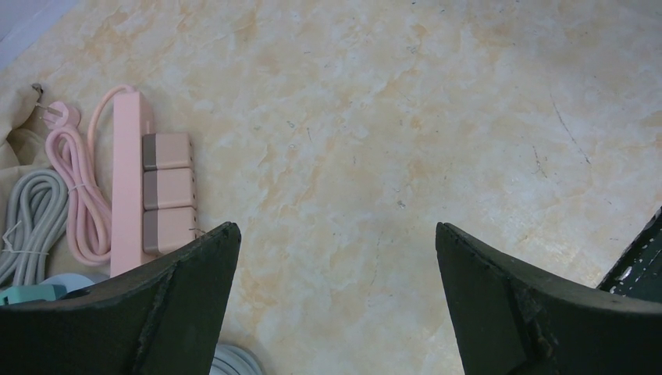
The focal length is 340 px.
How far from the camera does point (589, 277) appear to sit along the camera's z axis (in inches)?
10.88

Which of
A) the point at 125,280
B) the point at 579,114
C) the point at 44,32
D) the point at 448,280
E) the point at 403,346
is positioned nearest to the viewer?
the point at 125,280

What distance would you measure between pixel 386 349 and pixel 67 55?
0.541 m

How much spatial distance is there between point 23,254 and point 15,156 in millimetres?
116

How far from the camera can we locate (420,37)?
36.6cm

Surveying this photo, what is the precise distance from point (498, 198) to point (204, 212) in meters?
0.290

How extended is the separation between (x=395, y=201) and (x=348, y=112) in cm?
10.7

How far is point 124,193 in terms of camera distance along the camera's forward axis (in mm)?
322

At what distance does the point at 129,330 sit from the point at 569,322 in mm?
89

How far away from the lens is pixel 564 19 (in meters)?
0.344

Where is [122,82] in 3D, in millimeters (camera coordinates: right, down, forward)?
(-269, -132, 421)

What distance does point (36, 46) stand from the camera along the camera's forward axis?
467mm

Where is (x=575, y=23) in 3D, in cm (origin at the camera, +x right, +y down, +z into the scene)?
(24.5, -16.8, 34.1)

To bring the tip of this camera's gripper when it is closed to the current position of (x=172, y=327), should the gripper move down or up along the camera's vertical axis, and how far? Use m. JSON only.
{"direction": "down", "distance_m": 0.018}

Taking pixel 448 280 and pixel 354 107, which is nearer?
pixel 448 280

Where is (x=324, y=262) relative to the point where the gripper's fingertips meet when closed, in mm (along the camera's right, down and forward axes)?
(-11, 51, 168)

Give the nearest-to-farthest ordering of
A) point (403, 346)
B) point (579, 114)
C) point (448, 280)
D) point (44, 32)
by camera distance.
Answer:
point (448, 280), point (403, 346), point (579, 114), point (44, 32)

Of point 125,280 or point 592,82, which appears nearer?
point 125,280

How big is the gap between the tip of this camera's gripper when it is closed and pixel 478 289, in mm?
64

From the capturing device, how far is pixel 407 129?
1.113 ft

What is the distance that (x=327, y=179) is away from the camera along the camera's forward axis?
0.339 m

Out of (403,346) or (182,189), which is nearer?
(403,346)

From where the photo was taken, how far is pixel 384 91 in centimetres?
35.6

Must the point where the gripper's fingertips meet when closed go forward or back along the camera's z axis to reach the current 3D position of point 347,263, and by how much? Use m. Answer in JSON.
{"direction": "forward", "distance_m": 0.164}

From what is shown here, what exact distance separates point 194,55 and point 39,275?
29.6 centimetres

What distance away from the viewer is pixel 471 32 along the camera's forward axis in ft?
1.173

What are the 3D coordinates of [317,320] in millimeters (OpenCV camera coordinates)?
(-17, 120, 304)
